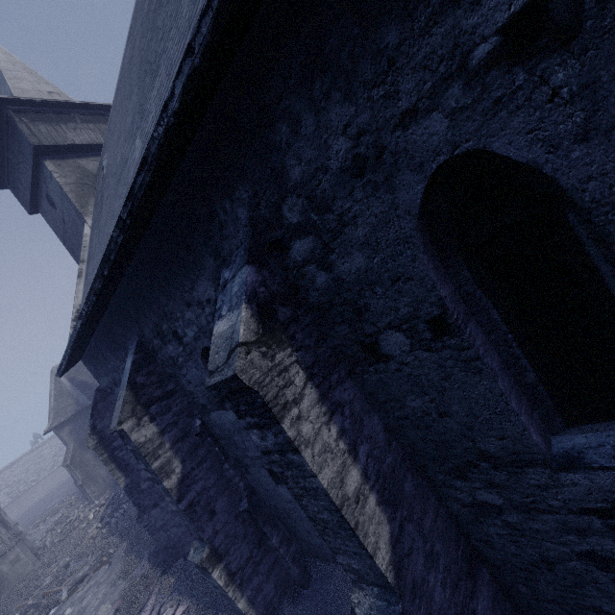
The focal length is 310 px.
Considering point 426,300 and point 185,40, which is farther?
point 185,40

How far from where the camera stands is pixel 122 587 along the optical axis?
35.9ft

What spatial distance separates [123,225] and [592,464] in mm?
5264

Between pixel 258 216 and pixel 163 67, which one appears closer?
pixel 258 216

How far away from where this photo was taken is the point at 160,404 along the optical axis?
6.12 metres

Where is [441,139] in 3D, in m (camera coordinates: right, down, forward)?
(0.91, -1.13, 2.08)

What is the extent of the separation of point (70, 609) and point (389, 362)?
17175 mm

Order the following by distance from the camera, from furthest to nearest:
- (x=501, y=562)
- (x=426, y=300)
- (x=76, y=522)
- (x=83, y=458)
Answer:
(x=83, y=458) → (x=76, y=522) → (x=501, y=562) → (x=426, y=300)

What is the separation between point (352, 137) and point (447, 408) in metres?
2.61

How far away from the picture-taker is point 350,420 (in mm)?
3314

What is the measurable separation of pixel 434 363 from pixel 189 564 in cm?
1041

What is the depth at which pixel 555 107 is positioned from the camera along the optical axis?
5.66 ft

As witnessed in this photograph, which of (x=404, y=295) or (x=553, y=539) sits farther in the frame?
(x=553, y=539)

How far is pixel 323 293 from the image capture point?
10.5 feet

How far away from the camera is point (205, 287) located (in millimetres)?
4293

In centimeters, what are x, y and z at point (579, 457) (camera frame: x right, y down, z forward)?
(233, 129, 263)

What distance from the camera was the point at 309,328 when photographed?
11.3 ft

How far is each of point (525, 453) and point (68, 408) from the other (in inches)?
1282

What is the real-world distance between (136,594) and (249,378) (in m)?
11.4

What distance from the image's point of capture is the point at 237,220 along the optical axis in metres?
3.40

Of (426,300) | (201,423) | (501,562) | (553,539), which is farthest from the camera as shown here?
(201,423)

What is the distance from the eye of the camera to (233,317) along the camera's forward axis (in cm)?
306

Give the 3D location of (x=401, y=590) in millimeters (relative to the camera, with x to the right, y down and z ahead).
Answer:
(881, 2662, 2893)
